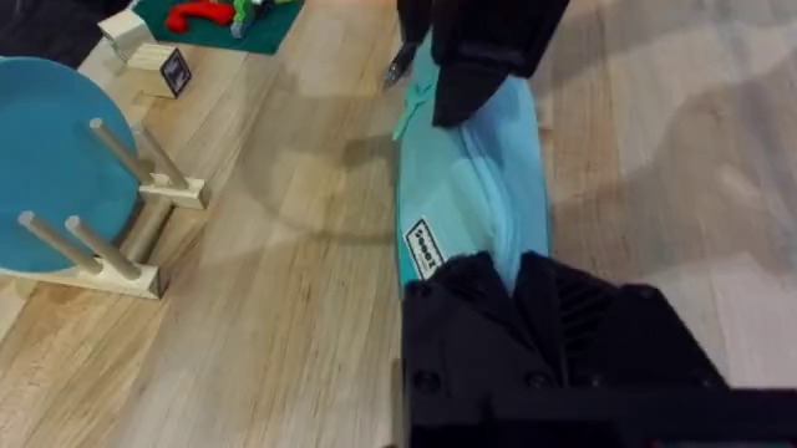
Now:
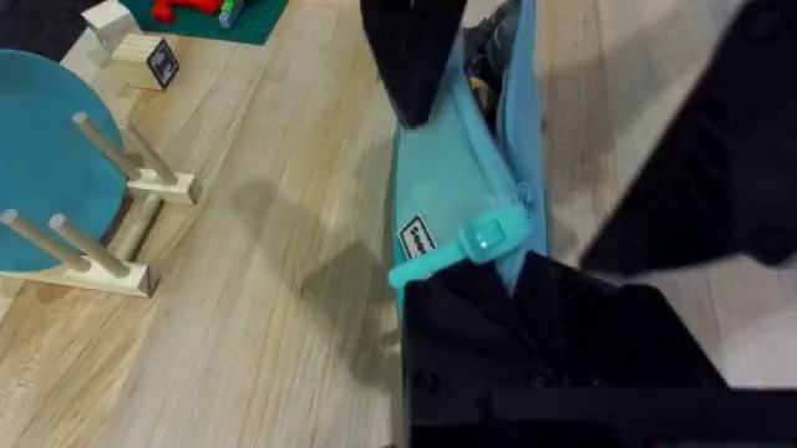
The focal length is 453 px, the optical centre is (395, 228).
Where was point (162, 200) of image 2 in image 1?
[173, 205]
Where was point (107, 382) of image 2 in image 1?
[117, 382]
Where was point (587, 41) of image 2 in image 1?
[591, 52]
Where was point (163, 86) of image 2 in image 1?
[176, 94]
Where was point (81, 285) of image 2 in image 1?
[93, 287]
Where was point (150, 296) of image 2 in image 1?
[160, 298]
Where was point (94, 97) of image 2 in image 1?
[107, 102]
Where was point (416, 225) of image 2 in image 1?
[421, 228]
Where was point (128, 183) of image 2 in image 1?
[141, 187]
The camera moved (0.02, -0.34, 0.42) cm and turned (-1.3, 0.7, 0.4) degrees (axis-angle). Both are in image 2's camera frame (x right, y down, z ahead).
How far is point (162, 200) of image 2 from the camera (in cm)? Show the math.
Same point in image 1: (173, 205)
Lens distortion: small
Corrected for the turn = (173, 205) rotated by (1.3, -0.7, -0.4) degrees = (166, 196)
Parallax in x = 166 - 162 = 4 px, too small to triangulate
Depth: about 30.5 cm
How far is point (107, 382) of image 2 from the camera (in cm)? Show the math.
Same point in image 1: (117, 382)
Lens distortion: small
Corrected for the turn = (117, 382) rotated by (1.3, -0.7, -0.4) degrees = (112, 374)
Parallax in y = 374 - 382 = -8 px, too small to triangulate
Depth: about 24.7 cm
